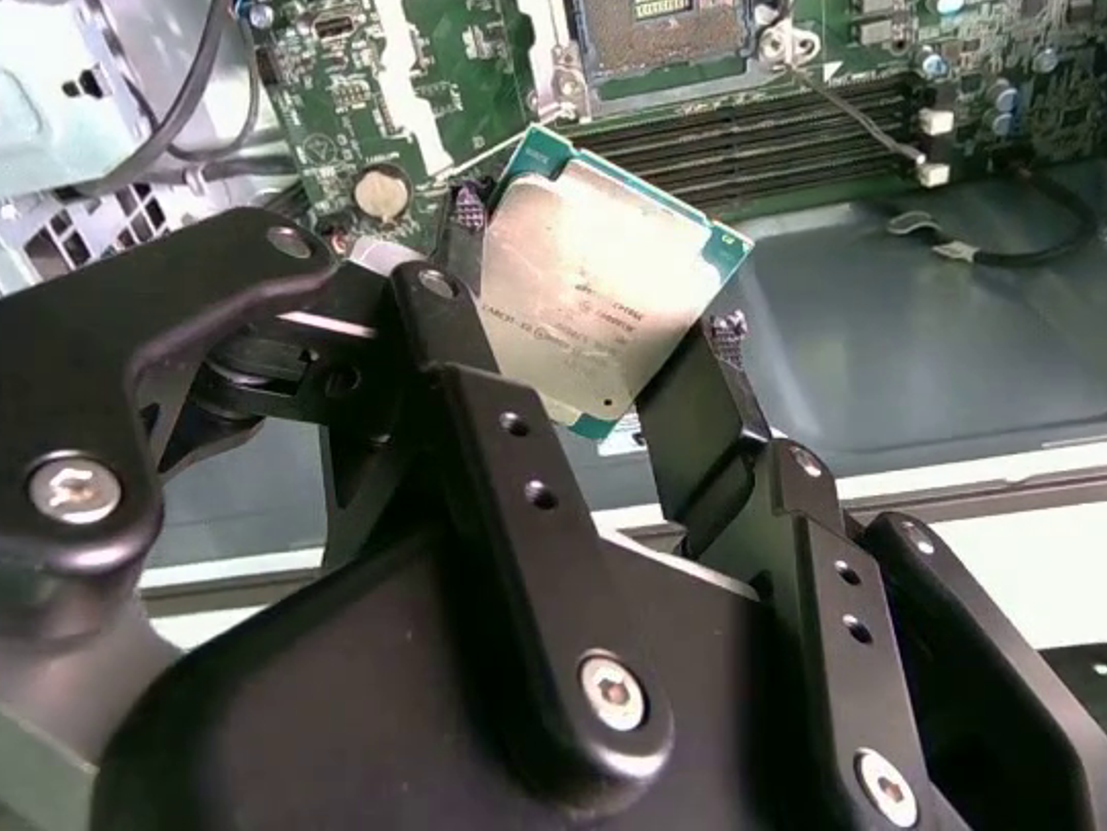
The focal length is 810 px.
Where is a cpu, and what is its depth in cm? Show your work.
Position in the image: (592, 283)
Edges: (486, 231), (676, 343)
Size in the image = √((676 - 486)² + (343 - 231)²) = 221 px
True size ≈ 4.2 cm
Distance = focal length × true size / size in the image = 810 × 4.2 / 221 = 15.4 cm
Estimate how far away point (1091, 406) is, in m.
0.213
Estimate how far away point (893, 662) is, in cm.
8.5
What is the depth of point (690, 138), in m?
0.297
